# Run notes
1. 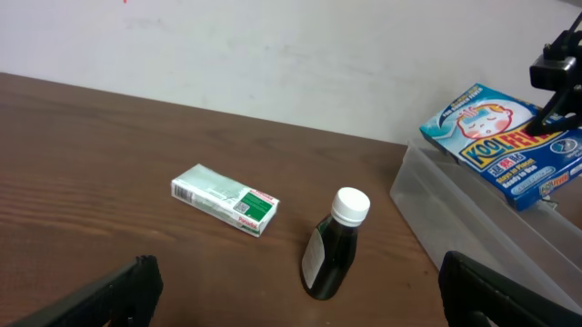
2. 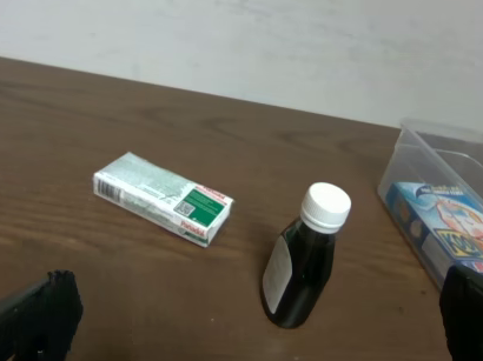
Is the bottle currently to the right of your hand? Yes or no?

yes

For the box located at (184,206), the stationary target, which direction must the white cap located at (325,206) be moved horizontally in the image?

left

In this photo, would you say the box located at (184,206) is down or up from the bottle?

up

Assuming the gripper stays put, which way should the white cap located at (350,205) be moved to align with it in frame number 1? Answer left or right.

left

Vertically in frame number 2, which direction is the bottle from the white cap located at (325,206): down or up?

down

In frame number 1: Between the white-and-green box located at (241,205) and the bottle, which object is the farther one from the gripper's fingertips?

the white-and-green box

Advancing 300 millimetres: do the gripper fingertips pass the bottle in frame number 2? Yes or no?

yes

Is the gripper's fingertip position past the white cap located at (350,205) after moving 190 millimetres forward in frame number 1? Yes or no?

yes

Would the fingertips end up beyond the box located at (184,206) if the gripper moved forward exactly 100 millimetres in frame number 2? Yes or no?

no

